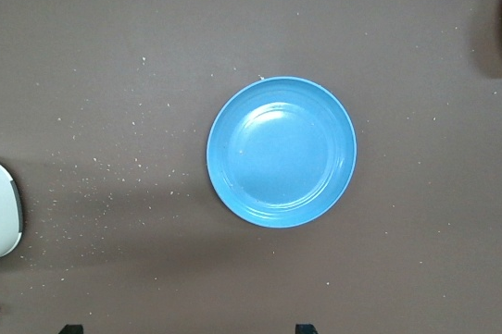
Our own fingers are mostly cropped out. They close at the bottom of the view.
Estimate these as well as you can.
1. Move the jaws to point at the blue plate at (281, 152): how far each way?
Right: 4.0 inches, up: 3.7 inches.
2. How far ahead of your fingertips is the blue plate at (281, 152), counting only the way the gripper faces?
13.1 inches.
